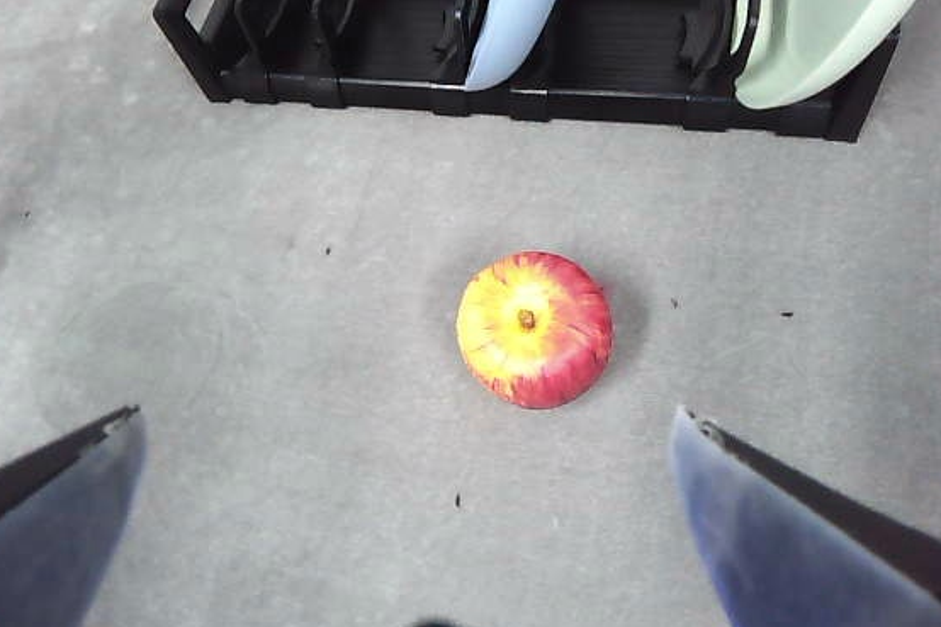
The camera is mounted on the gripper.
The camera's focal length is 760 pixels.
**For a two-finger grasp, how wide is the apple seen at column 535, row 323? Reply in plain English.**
The span of the apple seen at column 535, row 323 from edge to edge is 69 mm.

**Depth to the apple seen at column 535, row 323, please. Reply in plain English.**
Looking through the camera, the apple seen at column 535, row 323 is about 340 mm away.

